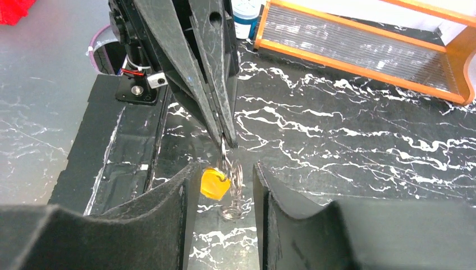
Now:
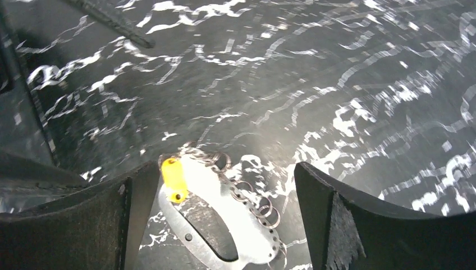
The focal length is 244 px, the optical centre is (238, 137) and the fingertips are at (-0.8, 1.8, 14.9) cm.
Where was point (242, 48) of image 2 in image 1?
[308, 156]
